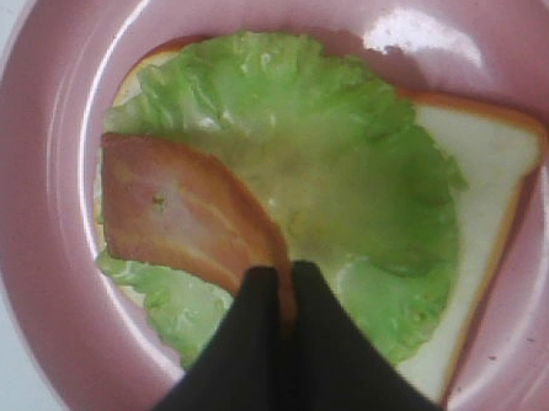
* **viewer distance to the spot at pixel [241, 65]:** 17.7 cm
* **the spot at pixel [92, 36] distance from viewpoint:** 21.0 cm
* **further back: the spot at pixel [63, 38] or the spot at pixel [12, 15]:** The spot at pixel [12, 15]
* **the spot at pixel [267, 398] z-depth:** 8.0 cm
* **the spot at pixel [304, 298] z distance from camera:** 10.2 cm
